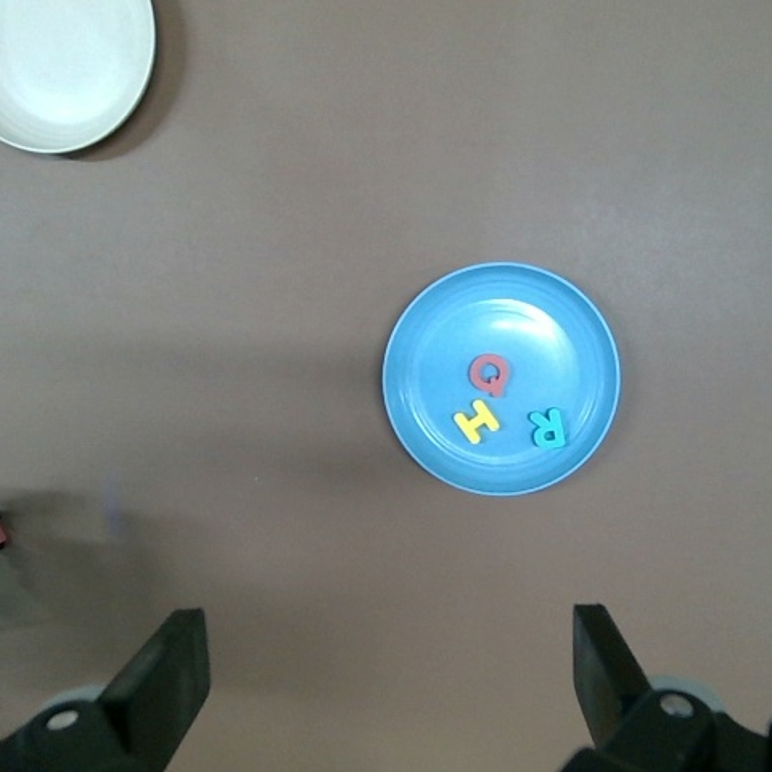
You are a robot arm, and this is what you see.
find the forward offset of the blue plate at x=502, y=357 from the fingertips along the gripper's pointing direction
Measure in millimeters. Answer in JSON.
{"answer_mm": 379}
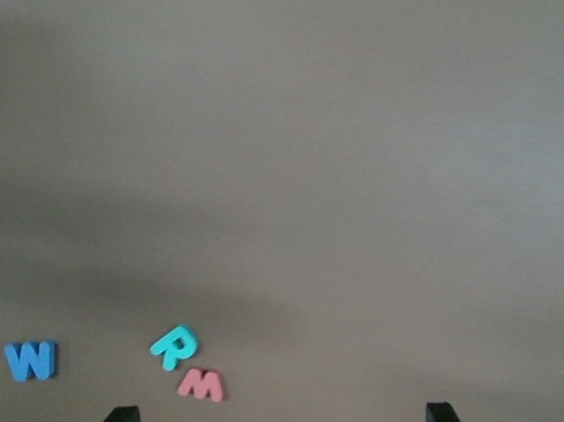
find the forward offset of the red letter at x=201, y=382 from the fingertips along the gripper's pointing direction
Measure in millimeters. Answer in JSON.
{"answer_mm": 217}
